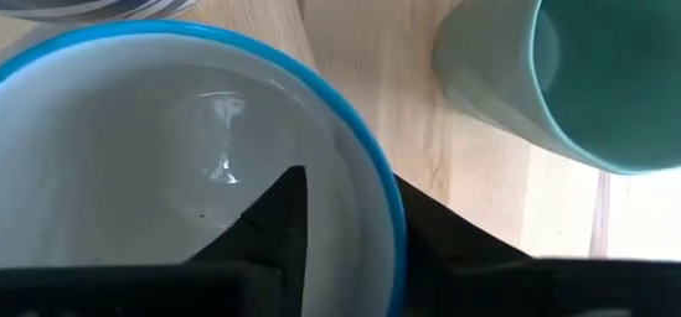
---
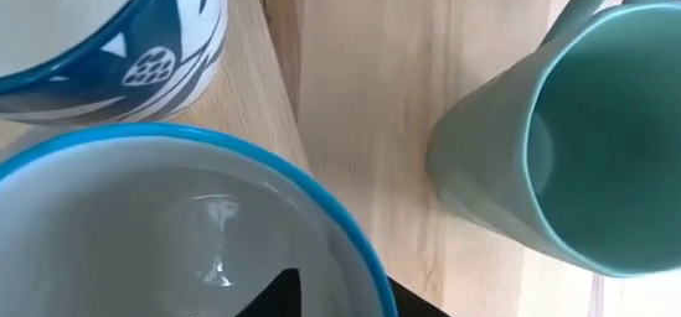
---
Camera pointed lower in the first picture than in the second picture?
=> yes
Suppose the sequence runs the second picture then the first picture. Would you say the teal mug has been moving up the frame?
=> yes
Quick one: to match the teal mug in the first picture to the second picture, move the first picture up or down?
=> down
